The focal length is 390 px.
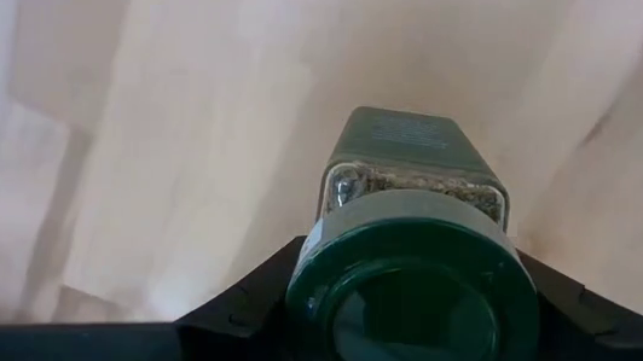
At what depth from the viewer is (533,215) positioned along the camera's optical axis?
21.9cm

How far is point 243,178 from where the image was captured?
0.223 metres

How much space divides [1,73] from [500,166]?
26.7 centimetres

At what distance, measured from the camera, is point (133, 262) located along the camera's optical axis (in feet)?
0.814

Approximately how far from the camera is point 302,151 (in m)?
0.215

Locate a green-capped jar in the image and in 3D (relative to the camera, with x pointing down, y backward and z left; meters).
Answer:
(410,292), at (0.020, -0.069, -0.016)

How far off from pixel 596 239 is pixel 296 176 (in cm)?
18.2

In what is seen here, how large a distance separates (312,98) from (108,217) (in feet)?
0.464

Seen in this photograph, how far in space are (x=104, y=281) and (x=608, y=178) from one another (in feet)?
1.015

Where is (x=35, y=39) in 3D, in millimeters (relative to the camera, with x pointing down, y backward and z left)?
(-70, -204, 142)

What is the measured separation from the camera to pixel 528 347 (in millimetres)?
69

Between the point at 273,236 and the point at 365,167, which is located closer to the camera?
the point at 365,167

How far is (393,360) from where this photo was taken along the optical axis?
7.2 centimetres

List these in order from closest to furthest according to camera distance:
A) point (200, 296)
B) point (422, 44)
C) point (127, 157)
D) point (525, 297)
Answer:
1. point (525, 297)
2. point (422, 44)
3. point (127, 157)
4. point (200, 296)

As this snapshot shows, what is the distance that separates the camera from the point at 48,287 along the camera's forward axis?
0.260 metres

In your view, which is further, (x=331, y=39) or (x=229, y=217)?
(x=229, y=217)

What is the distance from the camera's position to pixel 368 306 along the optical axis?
70mm

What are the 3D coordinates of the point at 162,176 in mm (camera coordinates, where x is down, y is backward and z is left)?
(-2, -226, 89)
